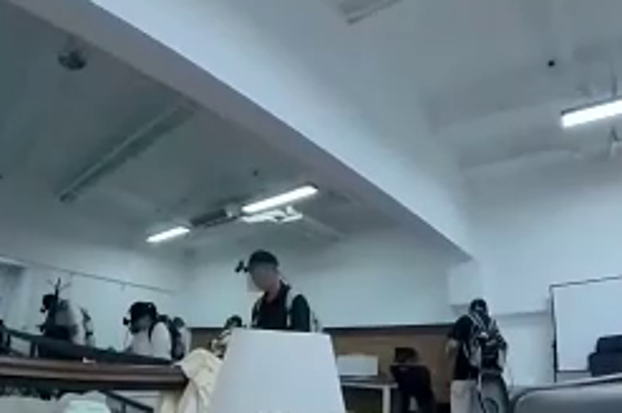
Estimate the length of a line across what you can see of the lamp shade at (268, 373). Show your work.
True size: about 15.1 cm
Edges: (217, 376), (336, 370)
Size in pixels = sqrt((336 - 217)^2 + (376 - 370)^2) = 119 px
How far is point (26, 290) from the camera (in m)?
4.57
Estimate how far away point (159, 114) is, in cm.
343.0
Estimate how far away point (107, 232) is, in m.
5.39
